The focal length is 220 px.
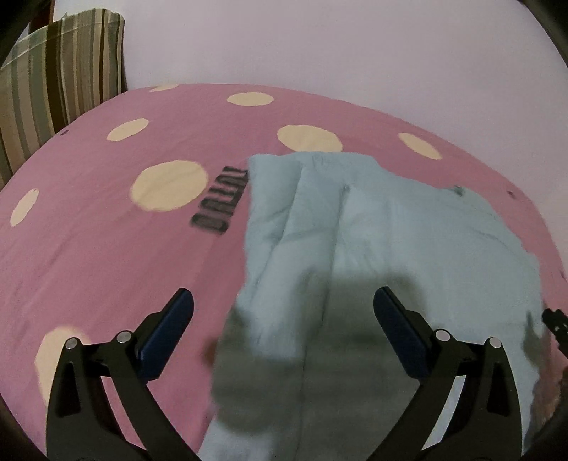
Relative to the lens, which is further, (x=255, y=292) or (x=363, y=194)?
(x=363, y=194)

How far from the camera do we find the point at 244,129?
34.2 cm

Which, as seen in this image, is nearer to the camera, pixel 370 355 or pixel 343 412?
pixel 343 412

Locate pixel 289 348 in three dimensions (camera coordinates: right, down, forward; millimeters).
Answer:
(1, 81, 134)

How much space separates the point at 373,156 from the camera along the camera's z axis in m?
0.328

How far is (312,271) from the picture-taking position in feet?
0.582

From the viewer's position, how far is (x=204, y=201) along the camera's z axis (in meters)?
0.221

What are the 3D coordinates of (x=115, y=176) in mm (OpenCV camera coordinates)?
(-257, -79, 247)

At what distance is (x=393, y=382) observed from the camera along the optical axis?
0.117 metres

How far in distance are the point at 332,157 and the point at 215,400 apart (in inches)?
11.88

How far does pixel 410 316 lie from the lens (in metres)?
0.078

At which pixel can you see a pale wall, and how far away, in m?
(320, 43), 0.439 m

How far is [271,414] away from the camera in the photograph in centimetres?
10.2

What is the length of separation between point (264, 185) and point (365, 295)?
152mm

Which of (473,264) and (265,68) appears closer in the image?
(473,264)

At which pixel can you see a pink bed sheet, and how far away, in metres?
(107, 255), 0.162 metres

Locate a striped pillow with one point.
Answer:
[53,82]

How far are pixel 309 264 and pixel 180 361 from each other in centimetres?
13.0

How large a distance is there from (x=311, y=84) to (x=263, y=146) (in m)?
0.388

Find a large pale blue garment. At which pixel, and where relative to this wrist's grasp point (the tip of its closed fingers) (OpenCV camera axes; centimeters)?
(391, 241), offset (10.9, -2.2, 8.1)

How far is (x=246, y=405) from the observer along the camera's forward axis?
106mm
